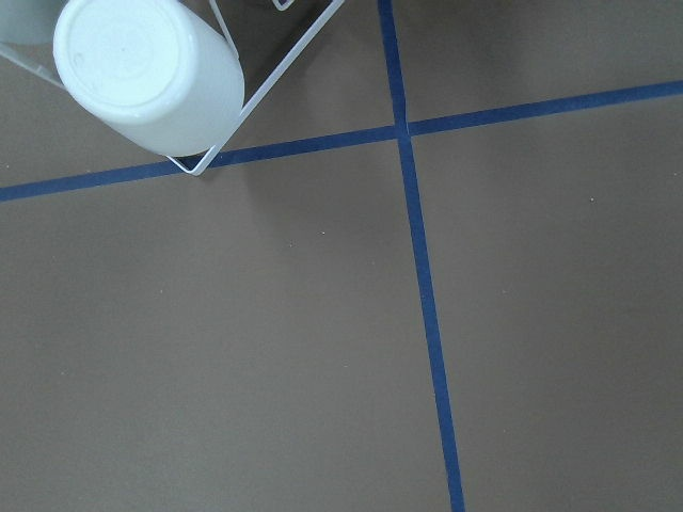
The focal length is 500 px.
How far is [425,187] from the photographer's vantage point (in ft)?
1.215

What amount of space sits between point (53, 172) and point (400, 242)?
0.892ft

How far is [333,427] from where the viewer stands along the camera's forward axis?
38.1 cm

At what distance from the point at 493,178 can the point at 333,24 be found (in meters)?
0.165

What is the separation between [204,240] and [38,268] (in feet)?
0.434

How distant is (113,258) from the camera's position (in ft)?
1.253

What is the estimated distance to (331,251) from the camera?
375 millimetres

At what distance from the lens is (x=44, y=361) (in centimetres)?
38.8

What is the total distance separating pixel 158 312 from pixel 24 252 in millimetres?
115

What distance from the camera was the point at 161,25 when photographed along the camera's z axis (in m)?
0.202

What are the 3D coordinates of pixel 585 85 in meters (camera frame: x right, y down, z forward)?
(0.179, -0.126, 0.362)

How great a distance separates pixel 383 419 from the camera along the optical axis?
37.9 centimetres

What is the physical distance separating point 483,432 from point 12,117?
435mm

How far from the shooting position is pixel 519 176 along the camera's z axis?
1.204 feet

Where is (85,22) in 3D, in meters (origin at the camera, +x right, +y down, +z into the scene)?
(-0.104, -0.096, 0.201)

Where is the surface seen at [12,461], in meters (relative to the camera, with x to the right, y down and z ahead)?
(-0.263, 0.162, 0.393)

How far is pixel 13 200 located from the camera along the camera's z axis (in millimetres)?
383

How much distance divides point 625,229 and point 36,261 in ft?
1.470
